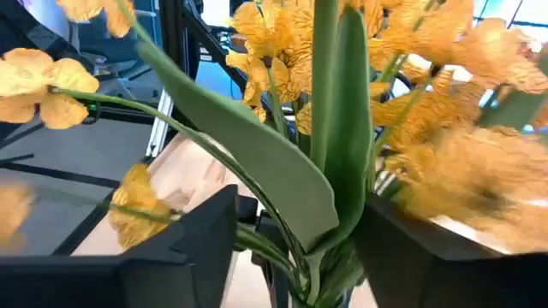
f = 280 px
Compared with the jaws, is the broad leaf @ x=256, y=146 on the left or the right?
left
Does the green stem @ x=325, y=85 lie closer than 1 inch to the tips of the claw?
nope
